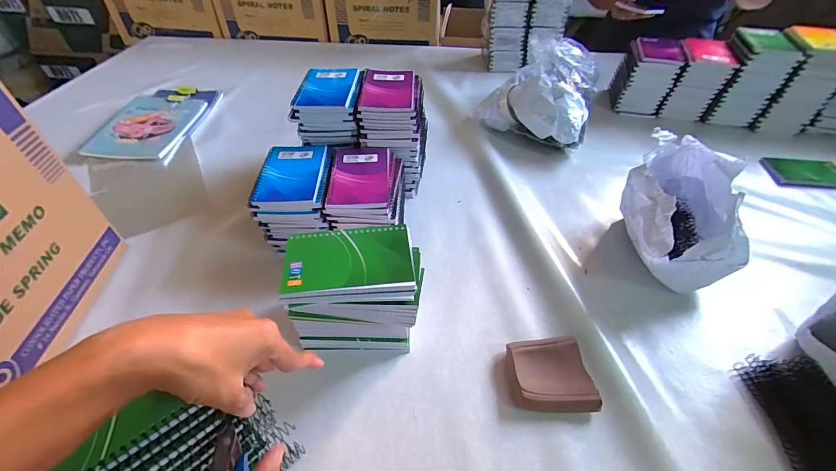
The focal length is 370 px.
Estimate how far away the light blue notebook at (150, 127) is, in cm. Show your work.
Opposite edges: (78, 152), (207, 102)
Real size ≈ 29.1 cm
Size in pixels = √((207 - 78)² + (152 - 102)²) = 138 px
Distance from the camera = focal length · real size / size in pixels = 370 · 29.1 / 138 = 78.0 cm
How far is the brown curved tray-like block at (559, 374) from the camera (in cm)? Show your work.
Opposite edges: (510, 392), (599, 392)
Real size ≈ 10.3 cm
Size in pixels = 599 - 510 = 89 px
Distance from the camera = focal length · real size / size in pixels = 370 · 10.3 / 89 = 42.8 cm
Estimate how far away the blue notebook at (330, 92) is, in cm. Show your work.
Opposite edges: (296, 91), (357, 92)
Real size ≈ 9.9 cm
Size in pixels = √((357 - 296)² + (92 - 91)²) = 61 px
Distance from the camera = focal length · real size / size in pixels = 370 · 9.9 / 61 = 60.0 cm
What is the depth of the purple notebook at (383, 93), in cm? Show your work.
Opposite edges: (360, 93), (415, 93)
Real size ≈ 8.8 cm
Size in pixels = 415 - 360 = 55 px
Distance from the camera = focal length · real size / size in pixels = 370 · 8.8 / 55 = 59.2 cm
